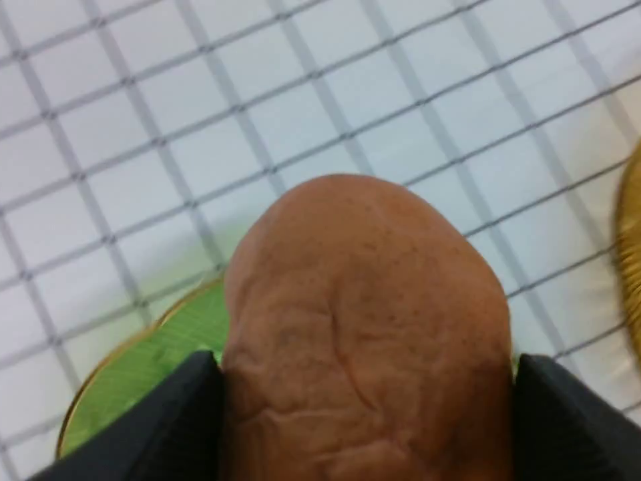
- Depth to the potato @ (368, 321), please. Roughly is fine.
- 10 cm.
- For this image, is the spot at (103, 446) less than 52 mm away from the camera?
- No.
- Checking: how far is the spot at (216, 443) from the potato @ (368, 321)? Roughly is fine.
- 4 cm.
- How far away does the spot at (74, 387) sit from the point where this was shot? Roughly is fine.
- 32 cm.
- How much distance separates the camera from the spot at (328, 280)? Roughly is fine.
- 10 cm.
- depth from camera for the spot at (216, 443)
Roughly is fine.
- 11 cm.
